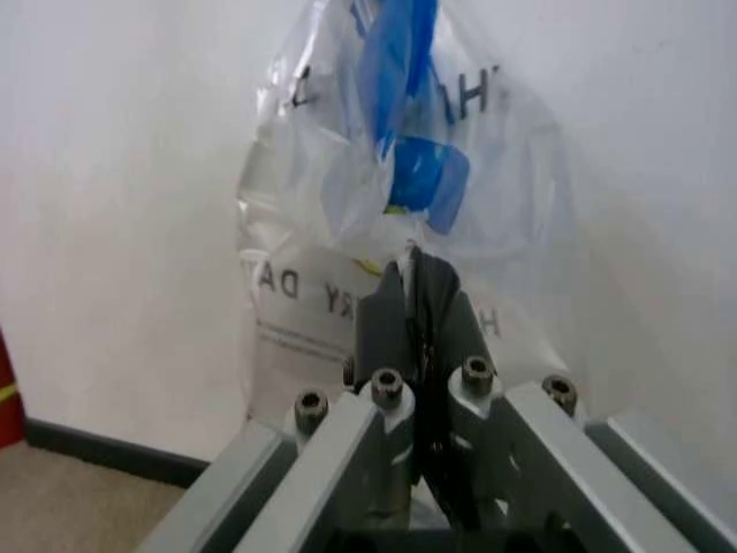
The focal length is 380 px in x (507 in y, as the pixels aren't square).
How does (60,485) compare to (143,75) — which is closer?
(143,75)

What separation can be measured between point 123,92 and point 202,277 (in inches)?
8.44

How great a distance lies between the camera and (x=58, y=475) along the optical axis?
697 millimetres

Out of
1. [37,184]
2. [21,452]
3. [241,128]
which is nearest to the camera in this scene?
[241,128]

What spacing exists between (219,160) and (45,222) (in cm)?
36.2

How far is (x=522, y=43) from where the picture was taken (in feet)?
1.20

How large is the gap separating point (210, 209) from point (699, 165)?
0.55m

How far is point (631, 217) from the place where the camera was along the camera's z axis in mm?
373

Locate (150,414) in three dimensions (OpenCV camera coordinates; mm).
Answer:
(-370, 174, 641)

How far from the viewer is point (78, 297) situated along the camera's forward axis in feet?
2.06

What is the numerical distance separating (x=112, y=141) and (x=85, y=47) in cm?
9.5

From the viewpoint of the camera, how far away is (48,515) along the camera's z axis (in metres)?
0.62

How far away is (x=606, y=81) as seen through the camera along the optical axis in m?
0.35

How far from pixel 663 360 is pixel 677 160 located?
0.16 meters

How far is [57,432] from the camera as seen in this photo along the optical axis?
0.73m

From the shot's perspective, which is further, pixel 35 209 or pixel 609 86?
pixel 35 209

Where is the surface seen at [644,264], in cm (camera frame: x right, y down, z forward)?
(28.7, -1.2, 38.0)

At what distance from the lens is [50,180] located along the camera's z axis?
586 millimetres

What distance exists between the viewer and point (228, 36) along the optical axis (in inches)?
17.58

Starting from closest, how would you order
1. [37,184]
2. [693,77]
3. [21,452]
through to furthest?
[693,77] → [37,184] → [21,452]

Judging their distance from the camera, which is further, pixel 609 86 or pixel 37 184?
pixel 37 184

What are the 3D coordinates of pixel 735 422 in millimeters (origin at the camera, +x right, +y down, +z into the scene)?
(390, 113, 390)

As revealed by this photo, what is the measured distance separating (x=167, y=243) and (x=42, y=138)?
0.802 ft
